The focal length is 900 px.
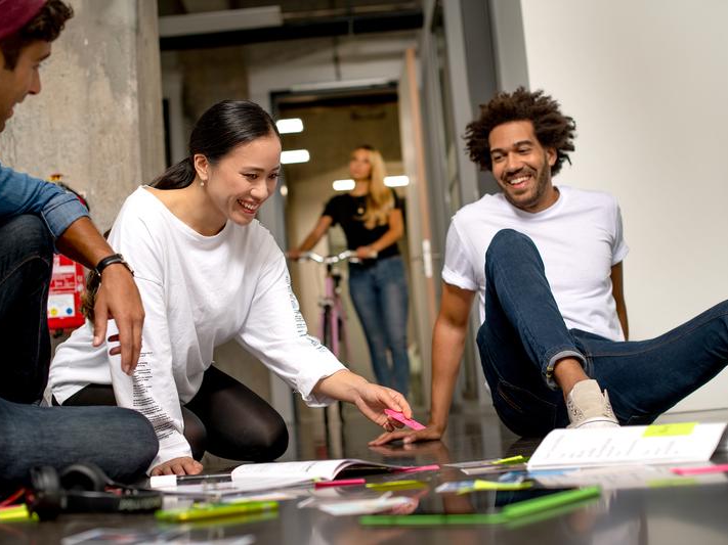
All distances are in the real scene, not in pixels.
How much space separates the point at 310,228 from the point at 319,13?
402 cm

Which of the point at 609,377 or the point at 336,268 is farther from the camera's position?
the point at 336,268

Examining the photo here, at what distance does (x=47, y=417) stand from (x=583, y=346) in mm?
1233

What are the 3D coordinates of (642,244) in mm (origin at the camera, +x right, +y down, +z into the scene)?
(1069, -106, 3449)

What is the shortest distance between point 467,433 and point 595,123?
1363 mm

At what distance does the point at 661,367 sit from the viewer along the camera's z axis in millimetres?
2004

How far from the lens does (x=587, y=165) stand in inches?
136

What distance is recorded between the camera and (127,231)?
79.2 inches

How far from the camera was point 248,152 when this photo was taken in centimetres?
211

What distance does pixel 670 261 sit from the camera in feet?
11.3

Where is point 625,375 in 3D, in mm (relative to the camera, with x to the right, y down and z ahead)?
(596, 236, 2051)

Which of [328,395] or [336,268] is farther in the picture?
[336,268]

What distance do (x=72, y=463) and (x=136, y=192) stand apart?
827 millimetres

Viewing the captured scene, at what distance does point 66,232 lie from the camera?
1711 millimetres

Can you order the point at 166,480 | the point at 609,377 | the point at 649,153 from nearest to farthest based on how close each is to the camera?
the point at 166,480 → the point at 609,377 → the point at 649,153

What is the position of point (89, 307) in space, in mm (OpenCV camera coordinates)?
(-601, 76, 1972)

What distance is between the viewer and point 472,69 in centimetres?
414

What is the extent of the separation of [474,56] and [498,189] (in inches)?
27.3

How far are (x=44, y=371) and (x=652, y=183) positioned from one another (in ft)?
8.03

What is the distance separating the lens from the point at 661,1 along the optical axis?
3.51 metres

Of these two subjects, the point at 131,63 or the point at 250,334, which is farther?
the point at 131,63

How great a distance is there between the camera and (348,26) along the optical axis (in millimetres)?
6449

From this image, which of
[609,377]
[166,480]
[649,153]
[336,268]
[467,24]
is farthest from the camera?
[336,268]
